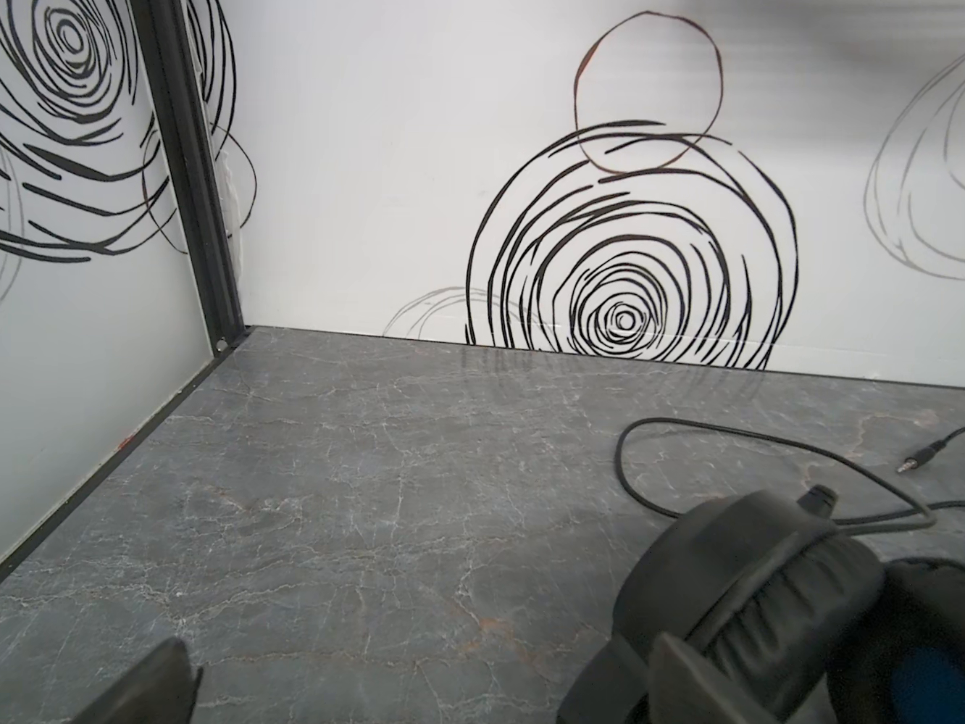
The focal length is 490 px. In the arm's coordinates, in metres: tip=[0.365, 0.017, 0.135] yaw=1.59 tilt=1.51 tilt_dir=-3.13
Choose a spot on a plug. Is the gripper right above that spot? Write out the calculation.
Plug: at (923, 454)
Where the gripper would land: below the picture
Offset right in the picture ≈ 0.371 m
Offset up in the picture ≈ 0.218 m
Picture right, in the arm's axes = (cos(yaw), sin(yaw)) = (cos(1.59), sin(1.59)) = (-0.019, 1.000)
Picture up, in the arm's axes = (-sin(yaw), cos(yaw)) = (-1.000, -0.019)
Move = offset right × picture right + offset up × picture up = 0.371 × (-0.019, 1.000) + 0.218 × (-1.000, -0.019) = (-0.225, 0.367) m
Target = tip + move = (0.365, 0.017) + (-0.225, 0.367) = (0.140, 0.384) m
Length of the move = √((-0.225)² + 0.367²) = 0.430 m
Lined up (within 0.02 m)? 0.430 ≥ 0.02, so no
